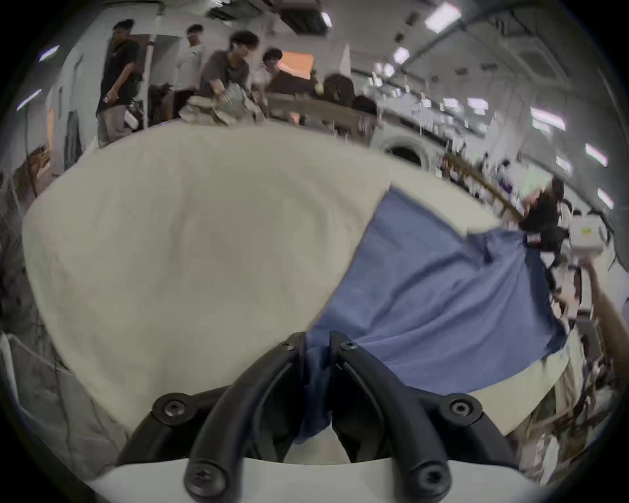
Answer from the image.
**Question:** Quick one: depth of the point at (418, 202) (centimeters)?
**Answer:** 35.2 cm.

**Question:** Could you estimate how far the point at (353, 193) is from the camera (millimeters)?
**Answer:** 293 mm.

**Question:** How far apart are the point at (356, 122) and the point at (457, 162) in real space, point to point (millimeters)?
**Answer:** 868 mm.

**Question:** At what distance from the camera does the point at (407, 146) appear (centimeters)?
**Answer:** 114.7 cm.

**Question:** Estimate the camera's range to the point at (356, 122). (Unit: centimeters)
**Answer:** 114.0 cm.

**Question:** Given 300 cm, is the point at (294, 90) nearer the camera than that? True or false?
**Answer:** True.

